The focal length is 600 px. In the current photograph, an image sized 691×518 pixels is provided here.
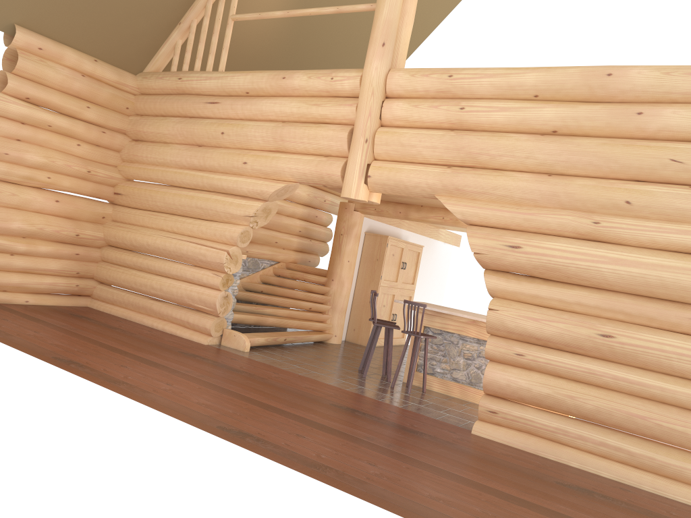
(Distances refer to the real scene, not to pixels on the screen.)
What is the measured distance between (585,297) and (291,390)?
3678mm

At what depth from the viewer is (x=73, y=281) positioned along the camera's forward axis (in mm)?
10767

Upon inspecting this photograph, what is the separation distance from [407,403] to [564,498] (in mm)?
2906

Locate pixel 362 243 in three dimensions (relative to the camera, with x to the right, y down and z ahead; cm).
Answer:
(37, -33, 1304)

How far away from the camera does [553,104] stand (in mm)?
7131

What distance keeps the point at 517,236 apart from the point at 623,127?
166 cm

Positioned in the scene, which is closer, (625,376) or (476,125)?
(625,376)

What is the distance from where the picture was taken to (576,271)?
6.69m

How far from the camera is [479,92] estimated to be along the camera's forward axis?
301 inches

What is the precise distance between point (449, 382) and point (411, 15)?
5.47m

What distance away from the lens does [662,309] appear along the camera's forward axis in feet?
20.7

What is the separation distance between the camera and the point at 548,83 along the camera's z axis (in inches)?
281

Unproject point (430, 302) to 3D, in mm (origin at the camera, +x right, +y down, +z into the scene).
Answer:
(2350, 1208, 16603)

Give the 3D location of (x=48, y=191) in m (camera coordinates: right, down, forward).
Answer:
(-5.09, -1.15, 10.25)

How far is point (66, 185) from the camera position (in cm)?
1040

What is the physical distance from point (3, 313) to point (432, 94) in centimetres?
702

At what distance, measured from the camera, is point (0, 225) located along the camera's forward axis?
9477 mm

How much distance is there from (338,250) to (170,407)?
6835mm

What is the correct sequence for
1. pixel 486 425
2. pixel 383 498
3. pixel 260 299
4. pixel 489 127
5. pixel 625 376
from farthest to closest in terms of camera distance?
1. pixel 260 299
2. pixel 489 127
3. pixel 486 425
4. pixel 625 376
5. pixel 383 498

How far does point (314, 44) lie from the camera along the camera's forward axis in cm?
1304

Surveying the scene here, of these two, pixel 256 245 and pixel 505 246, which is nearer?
pixel 505 246

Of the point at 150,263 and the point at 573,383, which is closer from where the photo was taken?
the point at 573,383

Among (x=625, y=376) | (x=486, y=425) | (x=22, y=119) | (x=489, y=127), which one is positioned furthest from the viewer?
(x=22, y=119)
